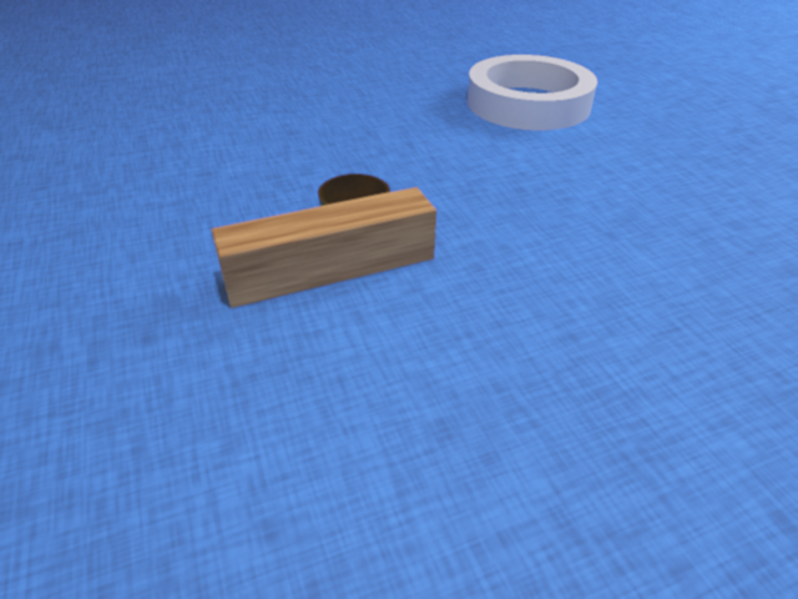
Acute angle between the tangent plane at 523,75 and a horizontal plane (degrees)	90
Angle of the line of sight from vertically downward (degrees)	50
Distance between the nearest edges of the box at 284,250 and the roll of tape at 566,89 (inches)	6.7
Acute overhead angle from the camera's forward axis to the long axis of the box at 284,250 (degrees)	68
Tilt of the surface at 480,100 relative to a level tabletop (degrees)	90
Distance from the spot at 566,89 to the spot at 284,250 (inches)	13.3
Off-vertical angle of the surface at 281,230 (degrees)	90
